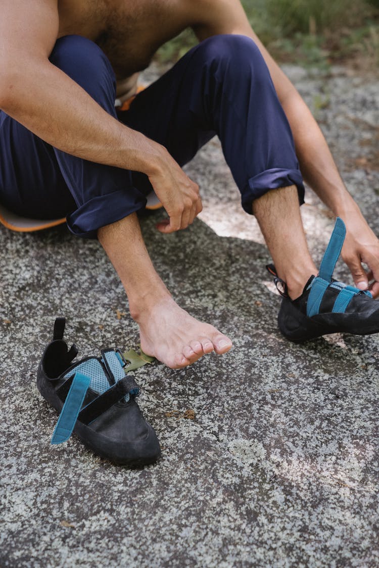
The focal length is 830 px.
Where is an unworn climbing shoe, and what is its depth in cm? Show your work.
Pixel: (96, 403)
Edge pixels: (48, 345), (147, 463)
Size in the image = √((147 − 48)² + (463 − 345)²) = 154 px
Actual size ≈ 23.5 cm
Depth = focal length × actual size / size in the image = 830 × 23.5 / 154 = 126.7 cm
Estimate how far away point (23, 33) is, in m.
1.311
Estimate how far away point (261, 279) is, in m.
1.684
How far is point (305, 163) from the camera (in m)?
1.598
